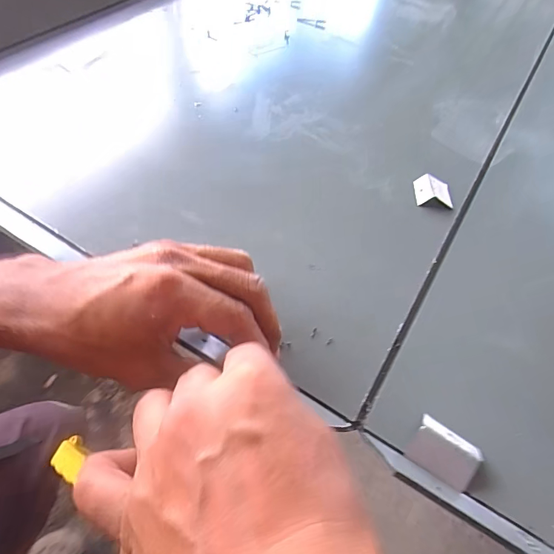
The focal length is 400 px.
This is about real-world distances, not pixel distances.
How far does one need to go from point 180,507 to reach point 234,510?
1.8cm

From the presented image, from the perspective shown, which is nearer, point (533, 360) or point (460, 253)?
point (533, 360)

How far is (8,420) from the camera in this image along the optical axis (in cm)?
58.5

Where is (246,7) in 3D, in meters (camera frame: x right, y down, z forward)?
(-0.039, -0.348, 0.513)

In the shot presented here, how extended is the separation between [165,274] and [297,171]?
19.4 cm

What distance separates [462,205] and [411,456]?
0.21 meters

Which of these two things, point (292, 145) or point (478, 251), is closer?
point (478, 251)

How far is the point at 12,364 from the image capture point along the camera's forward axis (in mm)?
1066

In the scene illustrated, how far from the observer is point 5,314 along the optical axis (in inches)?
7.70

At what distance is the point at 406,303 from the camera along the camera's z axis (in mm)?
273

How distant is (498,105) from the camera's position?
16.67 inches

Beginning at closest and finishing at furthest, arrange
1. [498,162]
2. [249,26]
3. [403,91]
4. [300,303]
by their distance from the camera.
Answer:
[300,303] < [498,162] < [403,91] < [249,26]

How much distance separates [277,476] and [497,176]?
349mm

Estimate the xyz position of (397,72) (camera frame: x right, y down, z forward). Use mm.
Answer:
(136, -232, 449)

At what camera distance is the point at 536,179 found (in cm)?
35.3

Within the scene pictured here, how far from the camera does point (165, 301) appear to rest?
187mm

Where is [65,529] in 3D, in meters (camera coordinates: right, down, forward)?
(-0.453, 0.541, 0.850)

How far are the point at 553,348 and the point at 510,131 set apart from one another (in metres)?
0.24

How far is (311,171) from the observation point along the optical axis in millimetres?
348

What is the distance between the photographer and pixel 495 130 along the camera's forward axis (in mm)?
399

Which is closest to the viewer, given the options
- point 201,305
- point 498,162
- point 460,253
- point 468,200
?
point 201,305

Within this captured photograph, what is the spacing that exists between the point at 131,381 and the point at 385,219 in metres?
0.23
